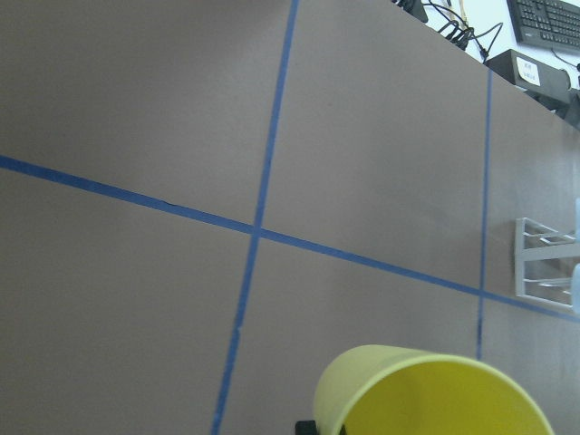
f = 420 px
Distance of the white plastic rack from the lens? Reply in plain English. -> Approximately 0.760 m.
